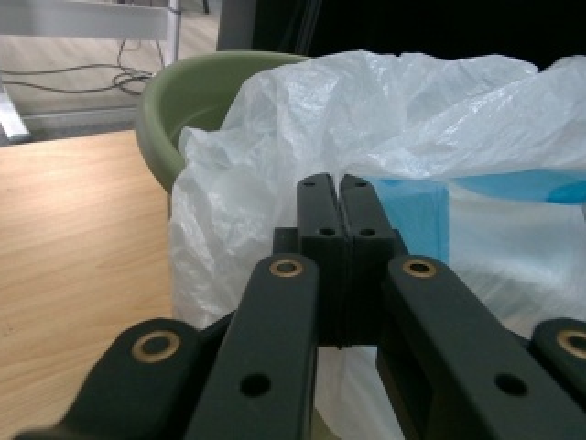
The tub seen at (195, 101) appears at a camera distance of 22.9 centimetres.
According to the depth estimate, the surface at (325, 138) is 14.1 centimetres from the camera.
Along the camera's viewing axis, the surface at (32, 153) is 44.1 centimetres out.
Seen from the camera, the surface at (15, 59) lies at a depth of 192.0 centimetres.
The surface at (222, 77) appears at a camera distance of 24.3 centimetres.
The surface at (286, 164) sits 13.6 centimetres from the camera.
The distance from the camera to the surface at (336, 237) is 8.6 centimetres.
